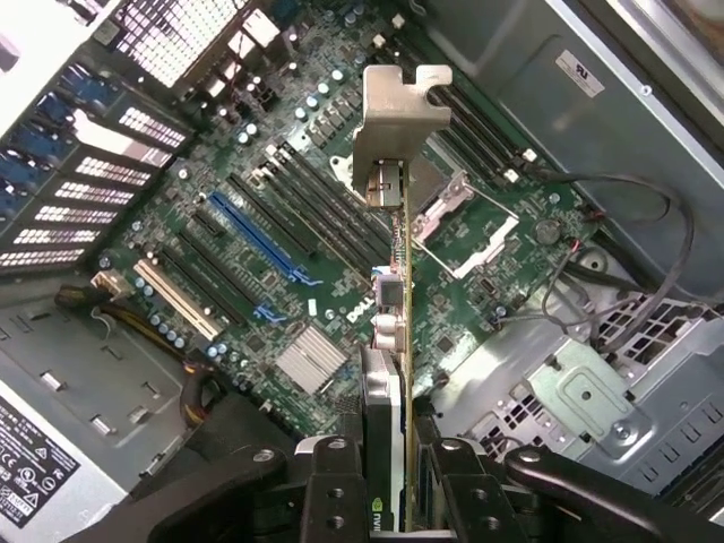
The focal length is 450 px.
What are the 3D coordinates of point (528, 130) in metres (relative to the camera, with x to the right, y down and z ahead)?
(0.131, -0.114, 0.344)

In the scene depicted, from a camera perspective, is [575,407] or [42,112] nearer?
[42,112]

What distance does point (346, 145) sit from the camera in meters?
0.356

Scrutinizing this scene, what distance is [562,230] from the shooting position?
360mm

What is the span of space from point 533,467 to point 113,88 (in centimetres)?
27.6

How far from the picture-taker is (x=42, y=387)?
247mm

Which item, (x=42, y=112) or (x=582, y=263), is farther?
(x=582, y=263)

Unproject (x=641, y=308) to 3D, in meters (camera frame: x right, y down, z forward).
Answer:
(0.223, 0.025, 0.350)

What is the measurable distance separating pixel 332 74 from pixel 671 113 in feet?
0.776

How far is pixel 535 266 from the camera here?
1.195ft

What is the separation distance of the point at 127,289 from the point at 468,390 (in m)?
0.300

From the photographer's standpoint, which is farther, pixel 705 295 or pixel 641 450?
pixel 705 295

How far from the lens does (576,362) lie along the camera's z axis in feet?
0.946

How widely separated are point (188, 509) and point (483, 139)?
0.335 m

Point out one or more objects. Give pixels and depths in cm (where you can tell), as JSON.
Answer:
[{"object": "motherboard", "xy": [283, 284], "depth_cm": 36.8}, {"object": "gpu", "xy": [391, 328]}]

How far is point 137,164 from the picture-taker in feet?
1.052

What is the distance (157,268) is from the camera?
0.363 metres

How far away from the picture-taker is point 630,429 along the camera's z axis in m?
0.295
